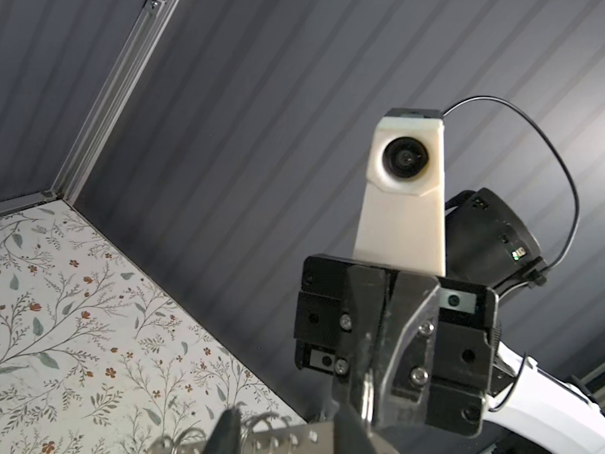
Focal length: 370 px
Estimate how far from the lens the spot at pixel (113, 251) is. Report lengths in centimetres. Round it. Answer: The camera is 76 cm from the spot at pixel (113, 251).
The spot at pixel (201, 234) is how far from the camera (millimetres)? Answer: Roughly 780 mm from the viewpoint.
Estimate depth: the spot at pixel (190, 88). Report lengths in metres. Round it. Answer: Roughly 0.70 m.
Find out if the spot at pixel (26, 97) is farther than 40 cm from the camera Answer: yes
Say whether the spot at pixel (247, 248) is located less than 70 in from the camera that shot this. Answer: yes
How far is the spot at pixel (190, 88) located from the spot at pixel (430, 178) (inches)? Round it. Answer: It's about 25 in.
